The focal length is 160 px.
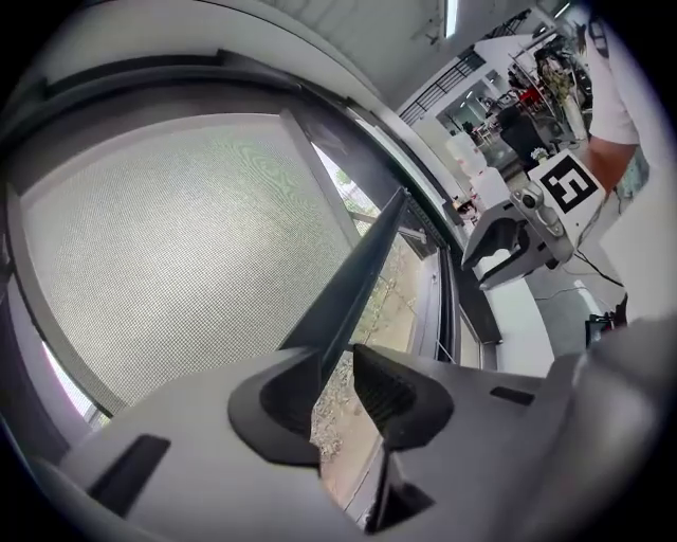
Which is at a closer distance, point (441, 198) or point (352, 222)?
point (352, 222)

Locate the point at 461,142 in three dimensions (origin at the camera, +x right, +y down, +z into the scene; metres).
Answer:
(1.255, -1.271, 1.086)

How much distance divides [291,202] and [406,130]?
9.639 ft

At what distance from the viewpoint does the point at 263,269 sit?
356 mm

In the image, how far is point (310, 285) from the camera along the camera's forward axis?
17.92 inches

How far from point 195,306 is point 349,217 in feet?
1.79

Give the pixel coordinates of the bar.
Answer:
(360, 266)

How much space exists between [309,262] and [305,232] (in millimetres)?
92

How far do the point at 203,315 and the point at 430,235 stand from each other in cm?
65.9

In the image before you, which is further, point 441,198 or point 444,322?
point 441,198

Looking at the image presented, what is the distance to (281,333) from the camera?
36.0 centimetres

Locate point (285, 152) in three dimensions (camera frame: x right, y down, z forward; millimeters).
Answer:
(-168, -387, 447)

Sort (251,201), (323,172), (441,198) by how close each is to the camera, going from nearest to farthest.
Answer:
(251,201) < (323,172) < (441,198)

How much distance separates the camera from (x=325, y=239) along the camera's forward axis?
21.15 inches

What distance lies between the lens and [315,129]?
1.500 feet

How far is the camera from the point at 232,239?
1.009 feet

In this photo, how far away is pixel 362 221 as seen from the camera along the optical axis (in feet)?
1.95

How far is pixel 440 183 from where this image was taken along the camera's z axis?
2.18 meters
